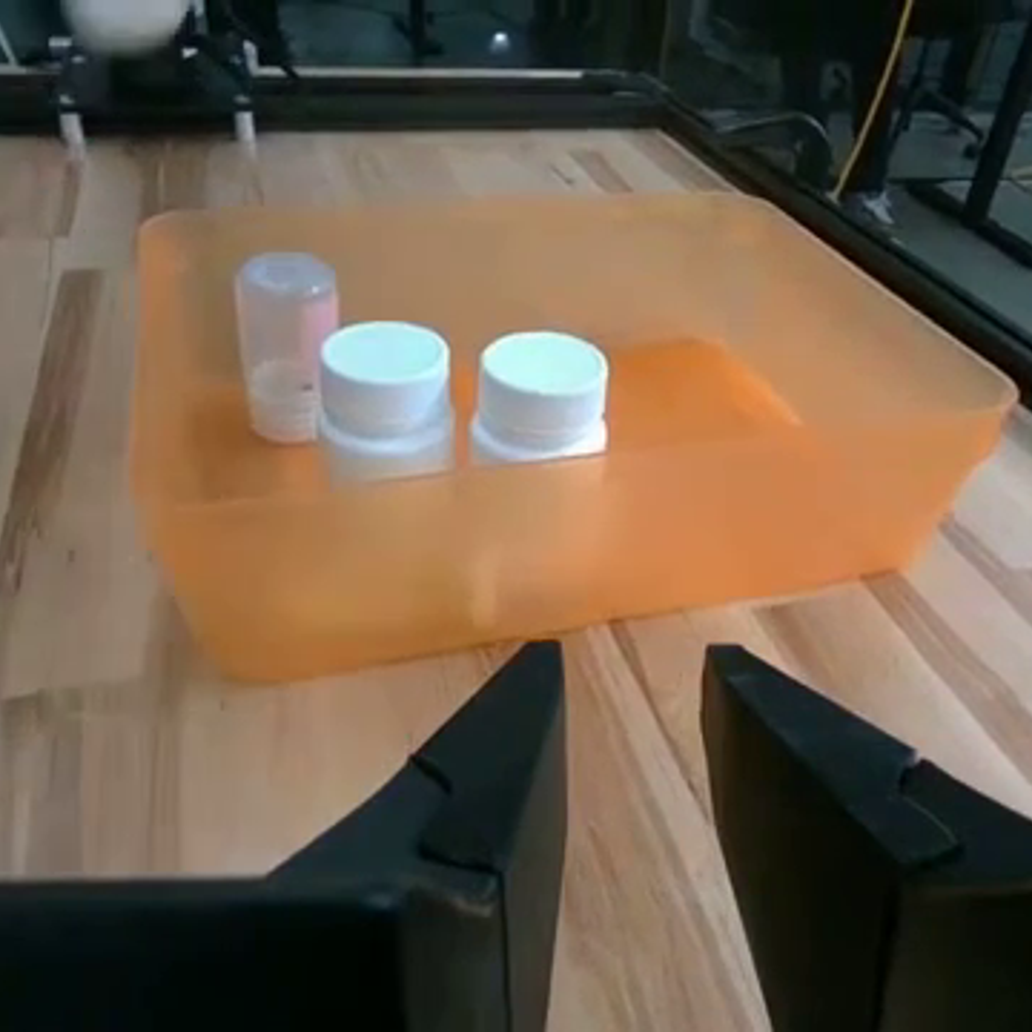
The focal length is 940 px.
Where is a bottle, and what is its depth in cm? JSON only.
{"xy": [537, 419], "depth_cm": 25.0}
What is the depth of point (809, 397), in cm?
37.1
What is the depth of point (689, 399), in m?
0.39
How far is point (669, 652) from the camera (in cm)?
27.5
